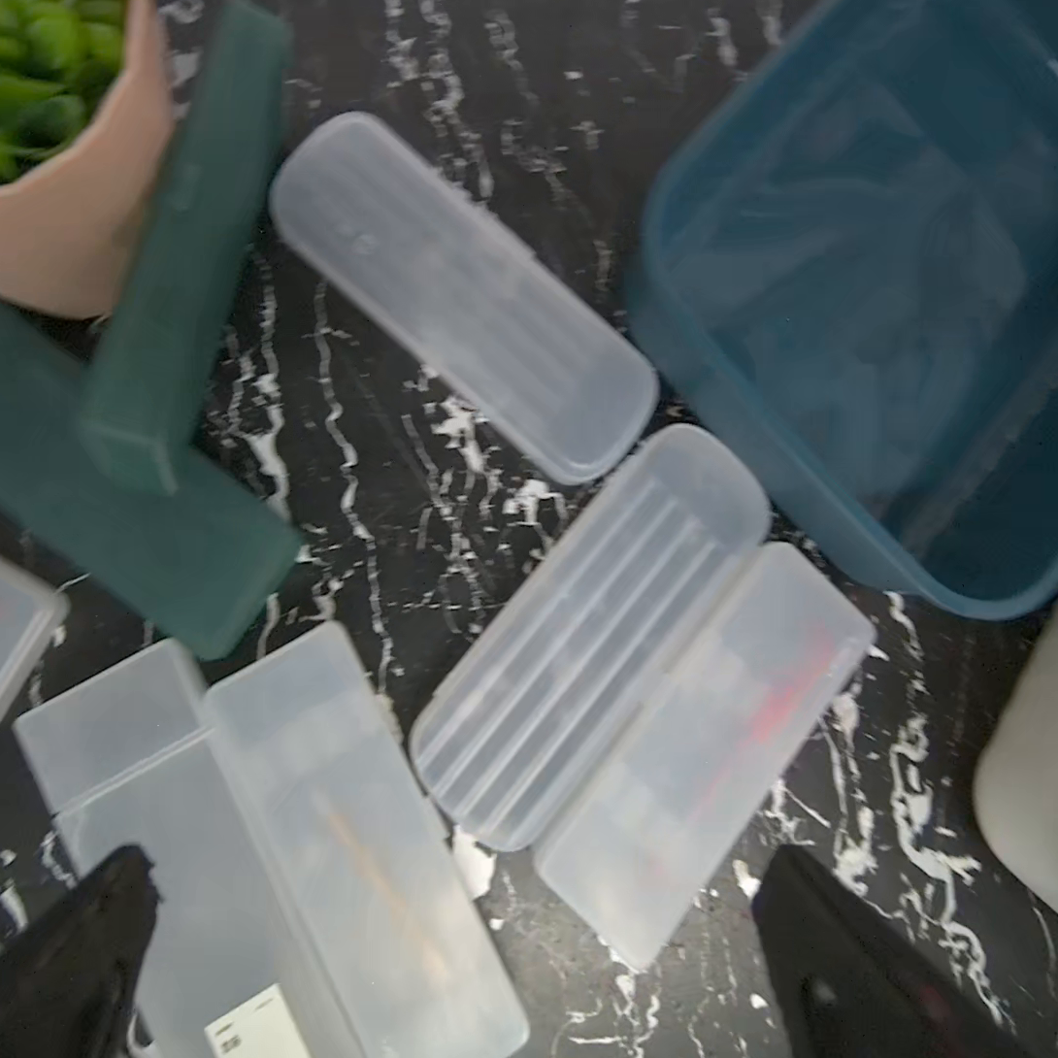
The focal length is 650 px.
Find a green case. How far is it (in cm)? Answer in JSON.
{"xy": [149, 371], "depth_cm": 23.1}
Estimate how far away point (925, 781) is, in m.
0.348
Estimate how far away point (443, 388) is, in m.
0.338
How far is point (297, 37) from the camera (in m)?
0.350
